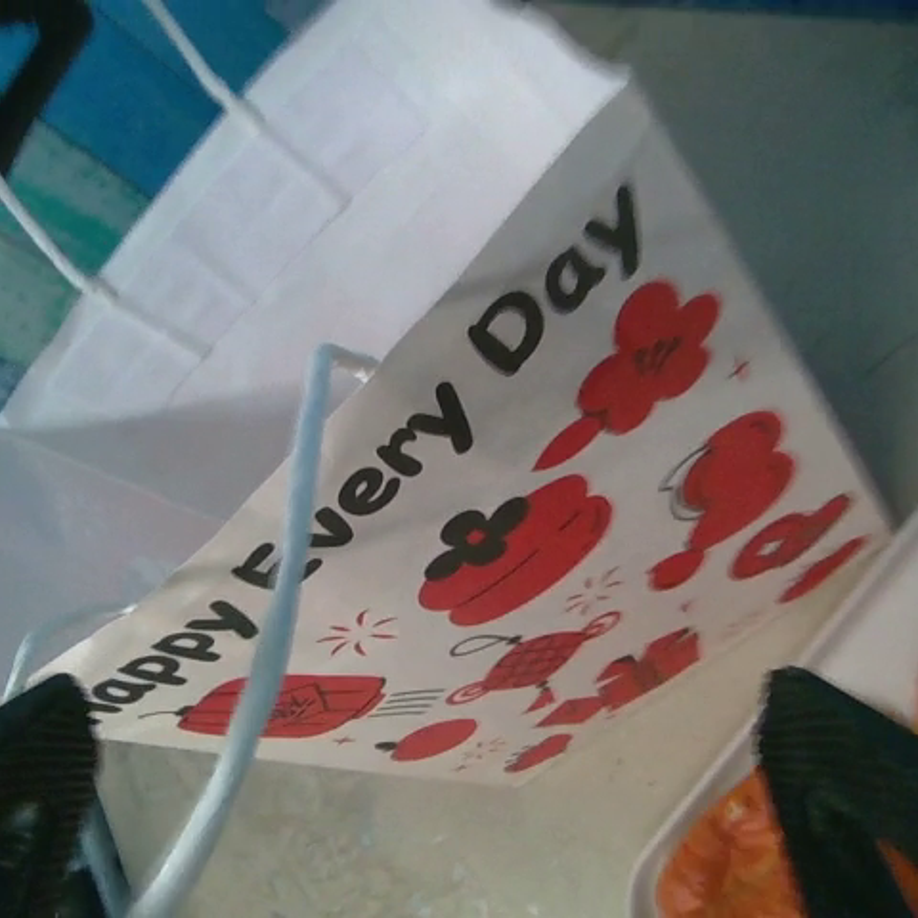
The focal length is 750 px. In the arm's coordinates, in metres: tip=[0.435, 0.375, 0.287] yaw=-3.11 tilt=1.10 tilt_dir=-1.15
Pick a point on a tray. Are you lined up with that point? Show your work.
Tray: pixel (874, 645)
Going straight down, the gripper lands at: (848, 799)
Gap right in the image ≈ 0.023 m
Gap up in the image ≈ 0.055 m
Image right, in the arm's axes = (cos(yaw), sin(yaw)) = (cos(-3.11), sin(-3.11)) = (-1.000, -0.032)
Image up, in the arm's axes = (-sin(yaw), cos(yaw)) = (0.032, -1.000)
Move = gap right × image right + gap up × image up = 0.023 × (-1.000, -0.032) + 0.055 × (0.032, -1.000) = (-0.021, -0.056) m
Goal = tip + move = (0.435, 0.375) + (-0.021, -0.056) = (0.414, 0.319) m
Distance to move = √((-0.021)² + (-0.056)²) = 0.060 m
Lined up (within 0.02 m)? 0.060 ≥ 0.02, so no
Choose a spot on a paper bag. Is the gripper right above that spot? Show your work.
Paper bag: pixel (593, 473)
Going straight down, the gripper lands at: (848, 799)
Gap right in the image ≈ -0.012 m
Gap up in the image ≈ 0.072 m
Image right, in the arm's axes = (cos(yaw), sin(yaw)) = (cos(-3.11), sin(-3.11)) = (-1.000, -0.032)
Image up, in the arm's axes = (-sin(yaw), cos(yaw)) = (0.032, -1.000)
Move = gap right × image right + gap up × image up = -0.012 × (-1.000, -0.032) + 0.072 × (0.032, -1.000) = (0.014, -0.072) m
Goal = tip + move = (0.435, 0.375) + (0.014, -0.072) = (0.449, 0.303) m
Distance to move = √(0.014² + (-0.072)²) = 0.073 m
Lined up (within 0.02 m)? 0.073 ≥ 0.02, so no
